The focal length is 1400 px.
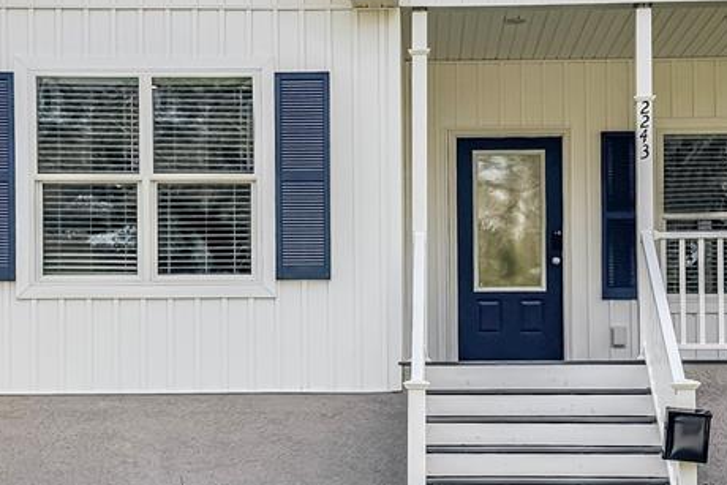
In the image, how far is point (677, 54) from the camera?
10.8 m

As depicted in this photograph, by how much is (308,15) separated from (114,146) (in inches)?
58.7

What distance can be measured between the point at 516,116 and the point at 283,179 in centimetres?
286

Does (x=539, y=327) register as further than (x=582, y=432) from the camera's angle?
Yes

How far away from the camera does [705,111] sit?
432 inches

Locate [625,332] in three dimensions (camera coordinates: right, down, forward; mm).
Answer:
(2043, 702, 10888)

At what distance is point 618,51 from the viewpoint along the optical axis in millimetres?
10653

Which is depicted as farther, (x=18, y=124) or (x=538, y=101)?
(x=538, y=101)

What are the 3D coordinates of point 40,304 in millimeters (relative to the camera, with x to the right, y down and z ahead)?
(-2039, 385, 8953)

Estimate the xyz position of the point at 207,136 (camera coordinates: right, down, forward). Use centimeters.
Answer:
(-99, -68, 894)

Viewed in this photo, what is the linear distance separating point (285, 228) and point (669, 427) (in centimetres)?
268

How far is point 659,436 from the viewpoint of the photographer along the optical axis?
8.47 meters

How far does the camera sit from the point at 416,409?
26.2 feet

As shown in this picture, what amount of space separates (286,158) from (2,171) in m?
1.78

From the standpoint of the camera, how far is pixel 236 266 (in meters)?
8.97

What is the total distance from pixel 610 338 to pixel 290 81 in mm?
3629

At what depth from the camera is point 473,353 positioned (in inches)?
433

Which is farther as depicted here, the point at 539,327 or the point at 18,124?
the point at 539,327

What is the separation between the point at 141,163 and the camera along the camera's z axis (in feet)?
29.1

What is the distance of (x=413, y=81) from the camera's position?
9064 mm

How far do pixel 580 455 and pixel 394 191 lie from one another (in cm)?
202
